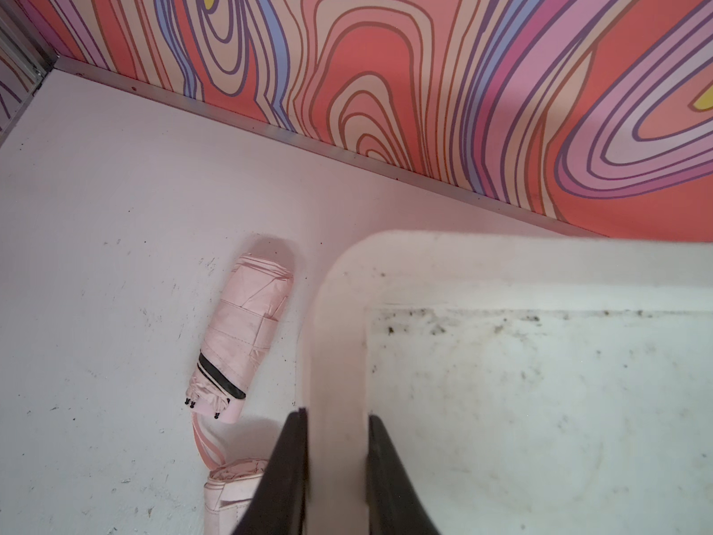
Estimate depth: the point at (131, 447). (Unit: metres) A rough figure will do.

0.28 metres

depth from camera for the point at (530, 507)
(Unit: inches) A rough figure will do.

4 inches

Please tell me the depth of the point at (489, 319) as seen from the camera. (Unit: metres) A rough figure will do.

0.12 metres

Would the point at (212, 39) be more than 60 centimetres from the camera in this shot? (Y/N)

N

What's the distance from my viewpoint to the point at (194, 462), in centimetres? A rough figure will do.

29 centimetres

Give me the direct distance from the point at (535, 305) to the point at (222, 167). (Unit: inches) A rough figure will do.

15 inches

